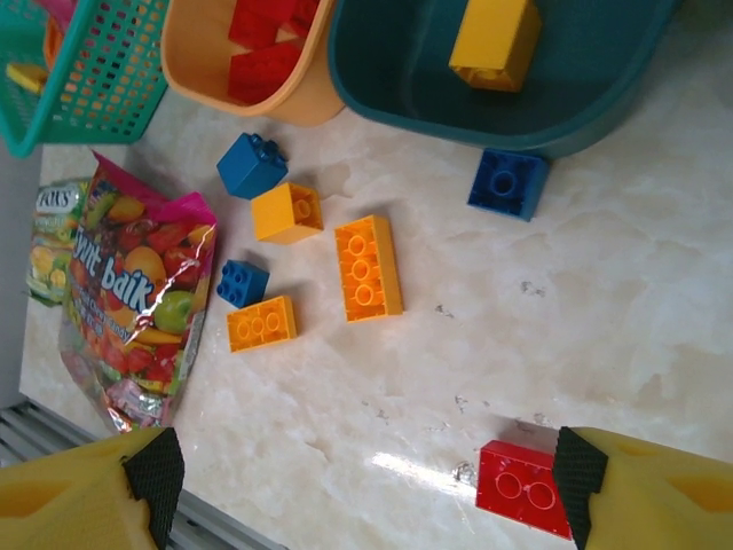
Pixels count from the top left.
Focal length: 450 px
how wide the blue lego at x=243, y=283 is (cm)? A rough figure will do. A grasp on the blue lego at x=243, y=283 requires a jaw opening of about 3 cm.
What's the distance from my viewpoint to the small blue four-stud plastic brick at x=510, y=180 (cm)? A rough figure will do. From the lens, the small blue four-stud plastic brick at x=510, y=180 is about 24 cm away.
Which one is farther, camera-wise: the blue lego at x=243, y=283 or the red lego at x=518, y=489? Between the blue lego at x=243, y=283 and the red lego at x=518, y=489, the object deeper in the scene is the blue lego.
